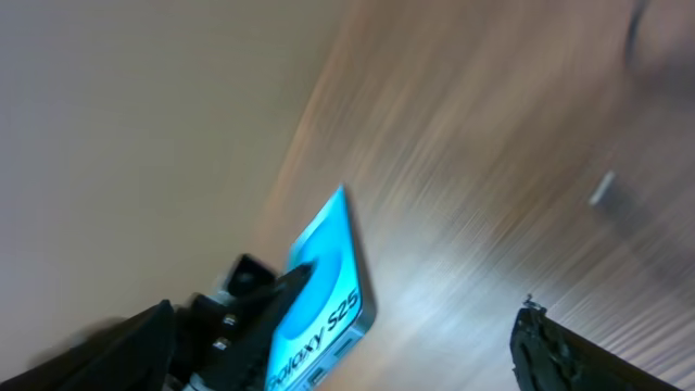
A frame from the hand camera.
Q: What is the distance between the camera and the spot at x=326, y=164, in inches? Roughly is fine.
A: 23 inches
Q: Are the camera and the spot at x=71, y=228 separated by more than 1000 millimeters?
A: Nope
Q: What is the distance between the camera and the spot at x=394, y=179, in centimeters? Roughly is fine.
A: 49 centimeters
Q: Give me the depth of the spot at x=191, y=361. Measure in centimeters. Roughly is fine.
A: 20 centimeters
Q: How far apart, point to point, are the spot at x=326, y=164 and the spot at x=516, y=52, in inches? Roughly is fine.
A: 13 inches
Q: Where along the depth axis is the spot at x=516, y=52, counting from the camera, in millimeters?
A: 372 millimeters
